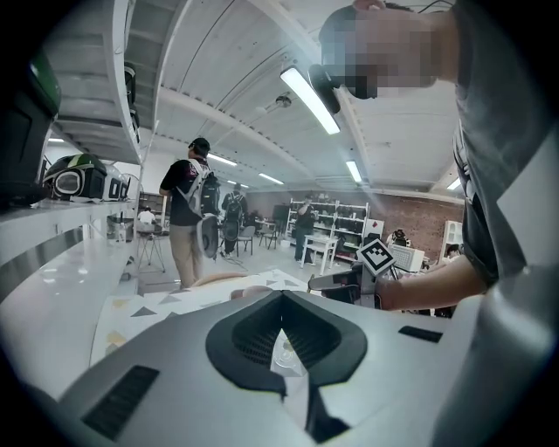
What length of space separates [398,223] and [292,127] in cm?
395.3

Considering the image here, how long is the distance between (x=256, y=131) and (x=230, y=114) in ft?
2.487

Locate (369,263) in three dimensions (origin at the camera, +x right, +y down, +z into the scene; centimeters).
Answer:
(20.0, 8.9, 25.0)

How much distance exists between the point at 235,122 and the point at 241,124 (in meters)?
0.160

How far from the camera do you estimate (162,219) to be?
2975 millimetres

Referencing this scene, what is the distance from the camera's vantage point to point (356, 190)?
12.796 ft

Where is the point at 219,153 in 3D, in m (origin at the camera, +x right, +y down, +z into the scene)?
(-2.057, -2.409, 3.994)

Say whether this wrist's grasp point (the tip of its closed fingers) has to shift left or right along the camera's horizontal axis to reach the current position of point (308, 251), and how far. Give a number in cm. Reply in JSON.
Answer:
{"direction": "right", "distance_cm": 66.6}

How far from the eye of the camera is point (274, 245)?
3.731 meters

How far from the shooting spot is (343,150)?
292.5 centimetres

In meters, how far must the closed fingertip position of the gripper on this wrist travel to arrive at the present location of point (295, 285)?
0.497

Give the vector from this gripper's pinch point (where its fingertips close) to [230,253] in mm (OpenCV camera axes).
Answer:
(-1017, 580, 2454)

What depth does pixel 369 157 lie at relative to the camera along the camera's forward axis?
2.776m

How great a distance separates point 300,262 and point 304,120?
3.025 m

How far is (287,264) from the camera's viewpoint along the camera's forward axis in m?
2.672

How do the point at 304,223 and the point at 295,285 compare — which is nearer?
the point at 295,285

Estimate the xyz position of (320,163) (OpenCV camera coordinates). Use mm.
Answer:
(1379, -1967, 4029)

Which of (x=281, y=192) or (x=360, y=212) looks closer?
(x=360, y=212)

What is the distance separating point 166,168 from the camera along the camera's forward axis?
132.91 inches

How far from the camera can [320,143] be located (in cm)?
291.2

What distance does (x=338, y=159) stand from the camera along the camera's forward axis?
3.439 meters

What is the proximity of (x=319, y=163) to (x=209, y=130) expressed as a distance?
3.465 m

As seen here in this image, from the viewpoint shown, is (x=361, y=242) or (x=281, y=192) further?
(x=281, y=192)

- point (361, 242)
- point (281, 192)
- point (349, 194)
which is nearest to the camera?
point (361, 242)

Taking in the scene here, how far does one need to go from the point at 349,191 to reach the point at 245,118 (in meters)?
3.700

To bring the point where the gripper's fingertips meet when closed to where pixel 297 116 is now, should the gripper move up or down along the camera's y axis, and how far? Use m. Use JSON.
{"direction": "up", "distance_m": 2.126}

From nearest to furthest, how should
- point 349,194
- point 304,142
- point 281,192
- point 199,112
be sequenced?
1. point 199,112
2. point 304,142
3. point 349,194
4. point 281,192
